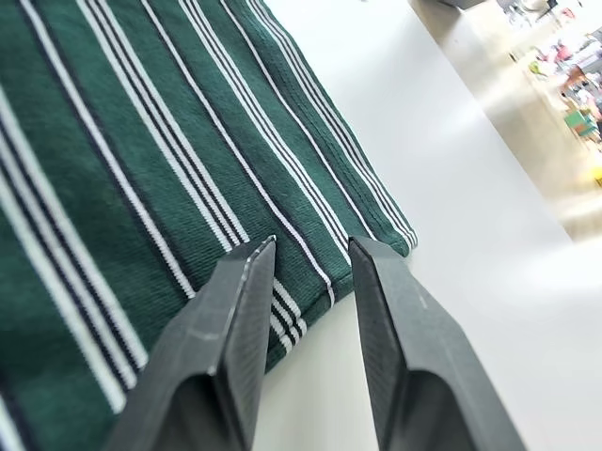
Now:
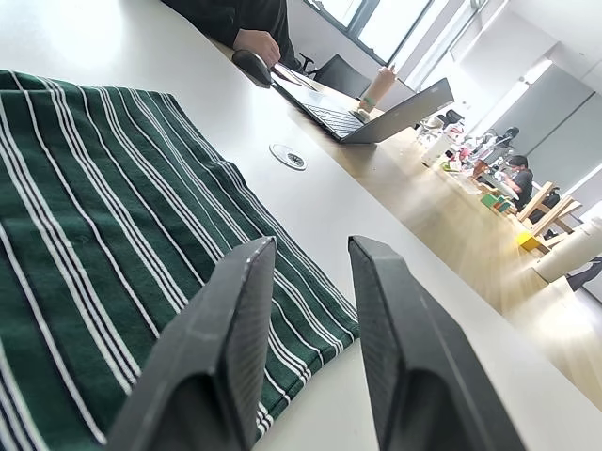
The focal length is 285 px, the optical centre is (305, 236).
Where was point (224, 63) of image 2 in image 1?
out of view
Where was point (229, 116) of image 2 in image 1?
out of view
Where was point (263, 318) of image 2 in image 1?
on the gripper
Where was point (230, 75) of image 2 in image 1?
out of view
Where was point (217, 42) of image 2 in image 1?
out of view
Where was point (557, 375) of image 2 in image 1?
out of view
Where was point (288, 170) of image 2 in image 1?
out of view
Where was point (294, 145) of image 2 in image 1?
out of view
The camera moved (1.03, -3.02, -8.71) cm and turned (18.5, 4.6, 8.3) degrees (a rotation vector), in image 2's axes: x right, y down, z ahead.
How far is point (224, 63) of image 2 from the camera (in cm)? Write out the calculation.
Same point in image 1: out of view, so can't triangulate
Depth by eye ≈ 58.7 cm
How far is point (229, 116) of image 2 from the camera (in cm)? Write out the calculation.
Same point in image 1: out of view, so can't triangulate
Depth by eye ≈ 40.9 cm
